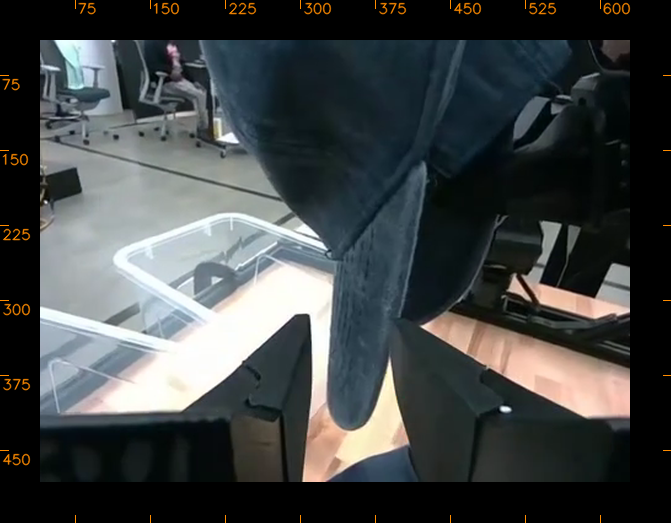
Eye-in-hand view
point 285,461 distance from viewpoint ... 6.4 cm
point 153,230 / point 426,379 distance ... 305.1 cm
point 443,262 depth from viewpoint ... 22.1 cm
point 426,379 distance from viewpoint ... 8.0 cm
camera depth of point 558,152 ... 19.6 cm
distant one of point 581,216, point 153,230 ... point 153,230
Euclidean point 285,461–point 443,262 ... 17.5 cm
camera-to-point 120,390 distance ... 42.7 cm
